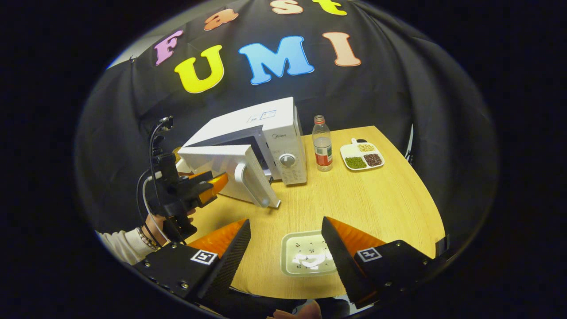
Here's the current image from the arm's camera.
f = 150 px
Relative to the camera, pixel (205,125) sits at a depth of 0.553 m.
Pixel (300,168) appears at a camera distance of 0.426 m.
Of pixel (359,222) and pixel (359,255), the more distant from the viewpoint is pixel (359,222).
The distance from the camera to pixel (300,115) comes out to 0.755 m.
From the lens, pixel (184,117) is about 0.713 m away.
The camera is separated from pixel (179,122) by 0.722 m.
